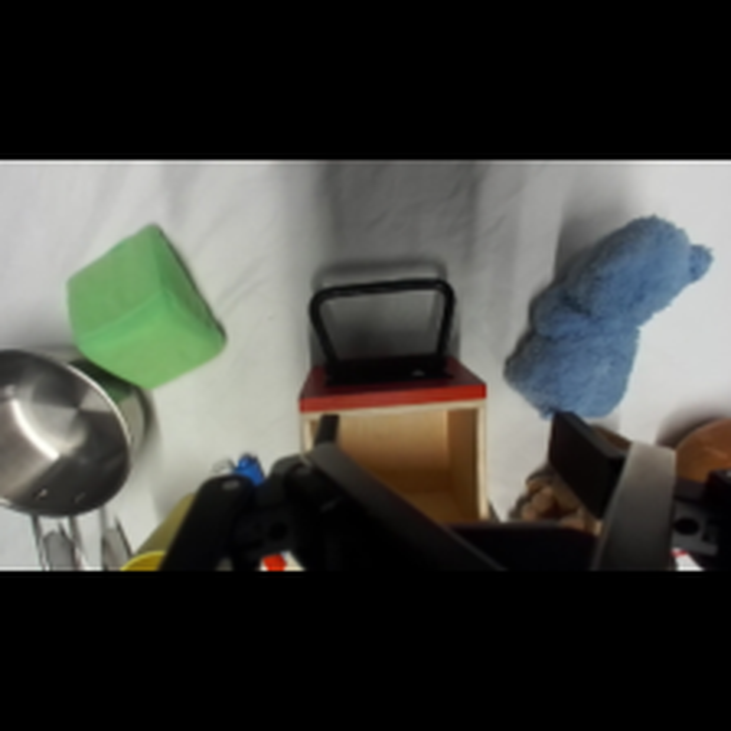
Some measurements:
**Depth to the spot at pixel (x=308, y=422), please. I need it in mm. Digits only.**
249

**depth of the spot at pixel (x=468, y=288)
I need it in mm. Digits only.**
313

**What is the depth value of the spot at pixel (x=119, y=269) in mm? Digits only.**
279

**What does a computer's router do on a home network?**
It directs data between devices and the internet.

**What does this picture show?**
A robot gripper's dark jaws reach over a white cloth surface holding an assortment of household items and toys.

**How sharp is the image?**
The image is rather soft and slightly blurry.

**Does the spot at pixel (x=562, y=429) lie farther from the camera than the drawer at (x=393, y=393)?**
no

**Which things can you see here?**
I can see a green block, a shiny metal pot, a wooden box with a red side and a black handle, a fuzzy blue item, something yellow, and part of a brown rounded object.

